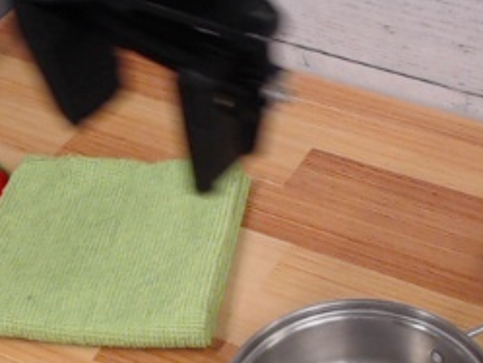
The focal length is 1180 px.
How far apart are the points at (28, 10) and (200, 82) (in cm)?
6.5
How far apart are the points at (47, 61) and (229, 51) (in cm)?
7.2
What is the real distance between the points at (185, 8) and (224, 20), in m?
0.012
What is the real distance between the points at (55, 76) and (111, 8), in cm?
3.7
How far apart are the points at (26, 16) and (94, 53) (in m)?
0.032
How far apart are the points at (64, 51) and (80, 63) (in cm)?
0.9
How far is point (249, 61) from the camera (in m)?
0.314
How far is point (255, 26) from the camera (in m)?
0.301
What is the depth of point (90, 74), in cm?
37.6
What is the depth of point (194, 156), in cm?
34.2
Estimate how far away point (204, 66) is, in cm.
31.4
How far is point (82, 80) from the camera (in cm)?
37.4
